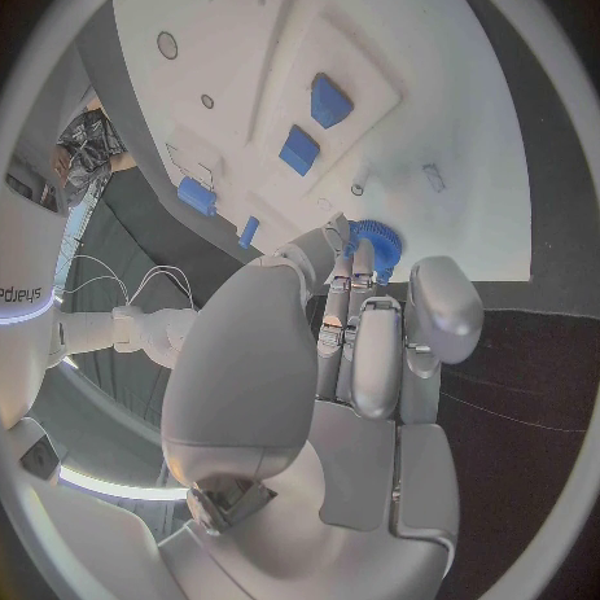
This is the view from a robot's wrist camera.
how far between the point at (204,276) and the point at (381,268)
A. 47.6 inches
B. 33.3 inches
A
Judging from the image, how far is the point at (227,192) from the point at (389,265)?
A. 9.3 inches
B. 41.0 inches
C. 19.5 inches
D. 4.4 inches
A
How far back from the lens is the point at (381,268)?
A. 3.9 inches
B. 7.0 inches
B
